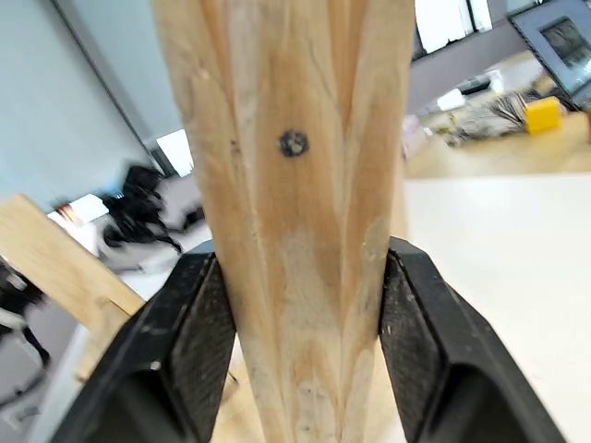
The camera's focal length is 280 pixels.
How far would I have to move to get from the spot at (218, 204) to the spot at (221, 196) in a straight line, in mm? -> 2 mm
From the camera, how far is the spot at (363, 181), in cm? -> 6.1 cm
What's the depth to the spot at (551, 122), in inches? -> 20.4 in
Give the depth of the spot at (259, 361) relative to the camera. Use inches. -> 3.5 in
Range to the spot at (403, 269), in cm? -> 6.6 cm
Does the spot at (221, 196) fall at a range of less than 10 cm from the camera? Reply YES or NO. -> YES
